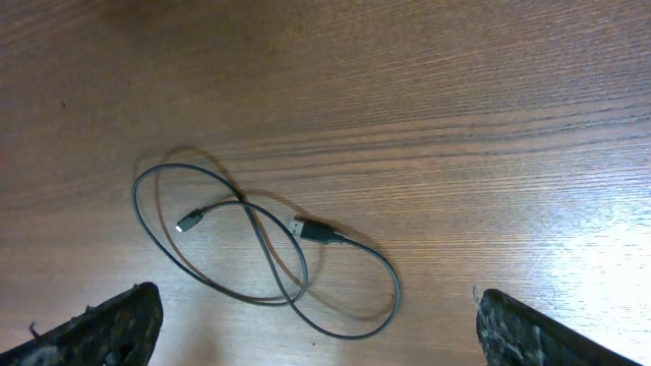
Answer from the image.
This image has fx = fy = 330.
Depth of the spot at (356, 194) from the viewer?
0.268 m.
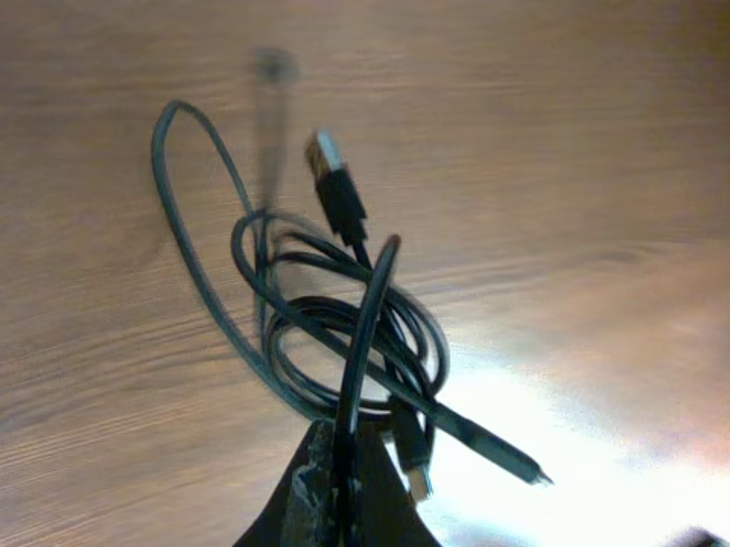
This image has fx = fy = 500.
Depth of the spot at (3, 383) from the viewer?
0.260 m.
